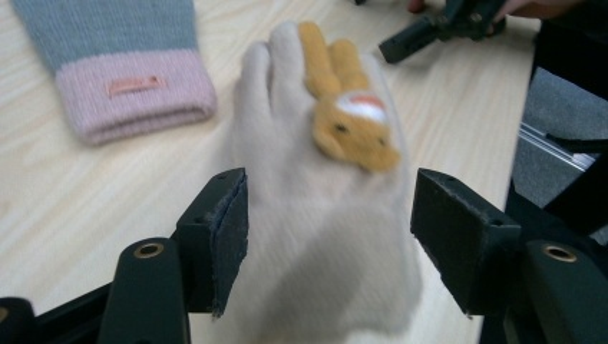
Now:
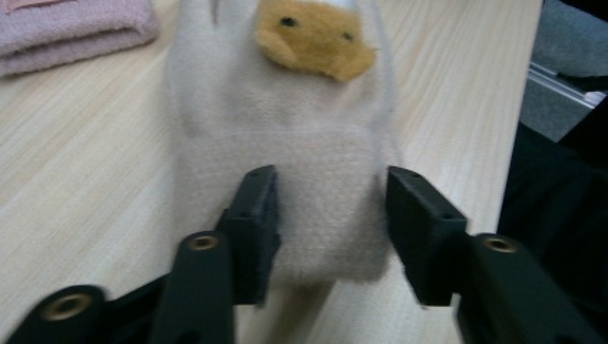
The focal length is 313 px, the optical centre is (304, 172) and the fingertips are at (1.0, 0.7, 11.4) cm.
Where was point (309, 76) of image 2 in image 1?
[350, 166]
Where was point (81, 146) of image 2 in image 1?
[153, 204]
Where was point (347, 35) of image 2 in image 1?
[381, 140]
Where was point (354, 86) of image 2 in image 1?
[381, 175]
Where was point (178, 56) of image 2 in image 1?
[242, 137]
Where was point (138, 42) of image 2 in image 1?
[200, 118]
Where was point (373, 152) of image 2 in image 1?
[396, 227]
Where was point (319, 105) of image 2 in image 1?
[355, 187]
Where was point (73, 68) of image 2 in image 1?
[148, 136]
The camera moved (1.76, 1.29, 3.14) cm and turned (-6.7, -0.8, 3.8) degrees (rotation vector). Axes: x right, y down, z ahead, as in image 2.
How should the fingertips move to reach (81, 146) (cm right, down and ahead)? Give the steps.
In image 1: (153, 204)
Lens distortion: small
With the camera's turn undone = (153, 204) rotated by (6.7, 0.8, -3.8) degrees = (161, 177)
Shift in x = 161 - 81 = 80 px
Pixels from centre = 161 - 304 = -143 px
Depth = (focal length · move right - pixels from centre · move ahead) / shift = (313 · 1.76 - (-143) · 3.14) / 80 = (550.88 - (-449.02)) / 80 = 999.9 / 80 = 12.5 cm
Right of the camera = (x - centre x) · depth / focal length = (81 - 304) · 12.5 / 313 = -8.9 cm
Down from the camera = (y - centre y) · depth / focal length = (146 - 172) · 12.5 / 313 = -1.0 cm
From the fingertips = (right, down, depth) - fingertips = (-8.9, -1.0, 12.5) - (1.0, 0.7, 11.4) = (-9.9, -1.7, 1.1) cm
Would closing now pinch that exact spot? no
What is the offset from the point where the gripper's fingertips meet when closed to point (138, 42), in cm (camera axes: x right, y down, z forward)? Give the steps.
In image 1: (200, 118)
Lens distortion: small
With the camera's turn undone = (200, 118) rotated by (6.7, 0.8, -3.8) degrees = (198, 87)
Shift in x = 198 - 138 = 60 px
Pixels from centre = 198 - 304 = -106 px
Depth = (focal length · move right - pixels from centre · move ahead) / shift = (313 · 1.76 - (-106) · 3.14) / 60 = (550.88 - (-332.84)) / 60 = 883.72 / 60 = 14.7 cm
Right of the camera = (x - centre x) · depth / focal length = (138 - 304) · 14.7 / 313 = -7.8 cm
Down from the camera = (y - centre y) · depth / focal length = (42 - 172) · 14.7 / 313 = -6.1 cm
From the fingertips = (right, down, depth) - fingertips = (-7.8, -6.1, 14.7) - (1.0, 0.7, 11.4) = (-8.8, -6.8, 3.3) cm
Would closing now pinch that exact spot? no
